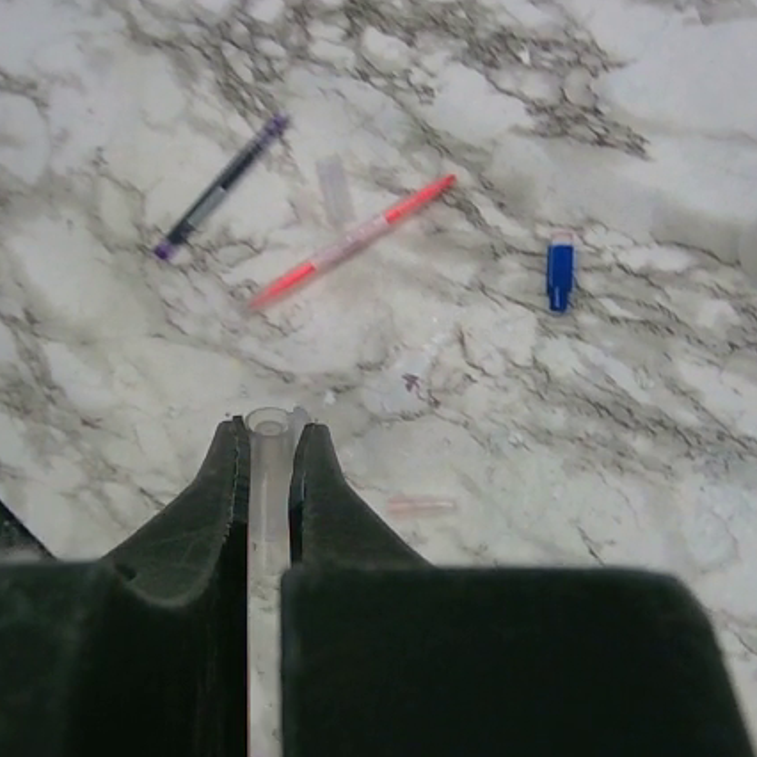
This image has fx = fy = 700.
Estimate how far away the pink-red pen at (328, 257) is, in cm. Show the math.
True size ≈ 13.4 cm
Opposite edges: (255, 306), (451, 175)
Size in pixels = √((451 − 255)² + (306 − 175)²) = 236 px
Depth = focal length × true size / size in pixels = 700 × 13.4 / 236 = 39.7 cm
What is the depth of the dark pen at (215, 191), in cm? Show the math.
True size ≈ 11.7 cm
Opposite edges: (158, 256), (285, 114)
Size in pixels = √((285 − 158)² + (256 − 114)²) = 191 px
Depth = focal length × true size / size in pixels = 700 × 11.7 / 191 = 42.9 cm
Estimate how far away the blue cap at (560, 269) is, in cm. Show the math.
True size ≈ 3.8 cm
Opposite edges: (560, 237), (560, 311)
Size in pixels = 311 − 237 = 74 px
Depth = focal length × true size / size in pixels = 700 × 3.8 / 74 = 35.9 cm
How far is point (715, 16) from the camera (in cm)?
36.7
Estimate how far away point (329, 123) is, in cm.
42.3
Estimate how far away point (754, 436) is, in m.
0.322
